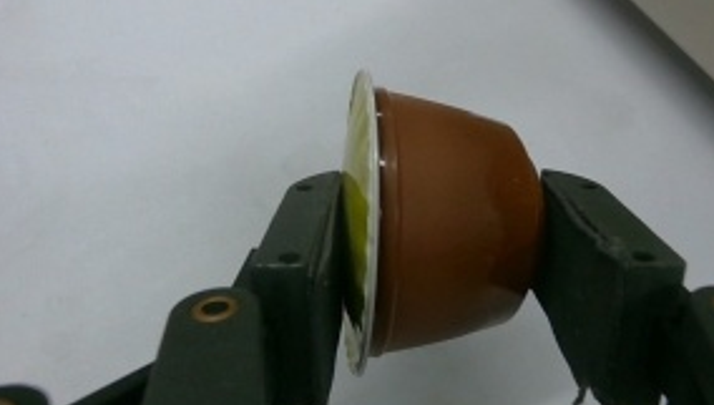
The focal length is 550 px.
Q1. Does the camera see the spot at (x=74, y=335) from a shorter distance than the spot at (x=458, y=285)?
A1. No.

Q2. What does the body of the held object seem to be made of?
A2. Plastic

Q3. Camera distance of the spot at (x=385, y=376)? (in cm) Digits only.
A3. 14.4

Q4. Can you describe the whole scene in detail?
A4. Two dark gripper fingers hold a brown, cup-shaped capsule on its side, with its rimmed, yellow-green lid facing the left finger. Behind it is a plain, pale grey-white surface. A darker strip and a beige area show in the top right corner.

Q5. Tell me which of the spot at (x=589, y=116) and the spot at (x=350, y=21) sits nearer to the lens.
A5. spot at (x=589, y=116)

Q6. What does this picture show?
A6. A robot gripper is squeezing a small brown capsule, which looks like a coffee pod, between its two fingers above a pale surface.

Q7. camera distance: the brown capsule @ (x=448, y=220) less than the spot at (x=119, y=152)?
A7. Yes.

